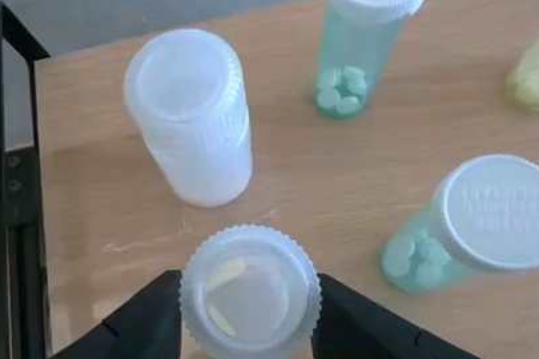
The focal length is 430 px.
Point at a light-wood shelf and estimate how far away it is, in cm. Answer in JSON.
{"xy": [526, 325], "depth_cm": 14.0}
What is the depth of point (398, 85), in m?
0.168
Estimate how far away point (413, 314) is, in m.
0.145
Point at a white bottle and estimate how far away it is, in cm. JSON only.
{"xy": [185, 111], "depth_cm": 10.8}
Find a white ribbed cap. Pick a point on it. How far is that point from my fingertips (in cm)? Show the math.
Where the fingertips would meet: at (250, 296), depth ~ 11.0 cm
White ribbed cap: at (249, 297), depth ~ 9.5 cm
Ahead = object depth - fingertip depth = 9.5 - 11.0 = -1.5 cm
Right of the fingertips ~ -0.1 cm
Down from the fingertips ~ -0.2 cm
Straight-line distance = sqrt(ahead**2 + right**2 + down**2) = sqrt((-1.5)**2 + (-0.1)**2 + (-0.2)**2) = 1.5 cm
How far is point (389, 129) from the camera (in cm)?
16.3
